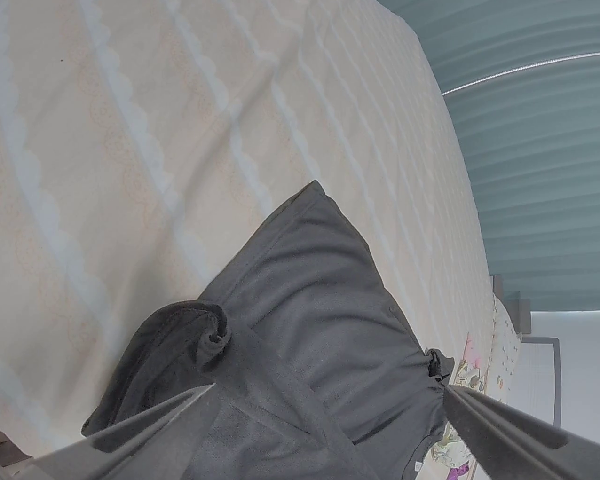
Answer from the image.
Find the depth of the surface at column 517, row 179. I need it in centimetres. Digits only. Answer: 114.0
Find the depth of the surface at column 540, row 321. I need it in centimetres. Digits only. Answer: 130.1
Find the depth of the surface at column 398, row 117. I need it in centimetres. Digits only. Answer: 46.9
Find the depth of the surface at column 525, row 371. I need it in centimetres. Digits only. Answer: 102.9
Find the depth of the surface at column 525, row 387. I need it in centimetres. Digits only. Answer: 94.4
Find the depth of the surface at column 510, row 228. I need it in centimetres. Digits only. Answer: 129.9
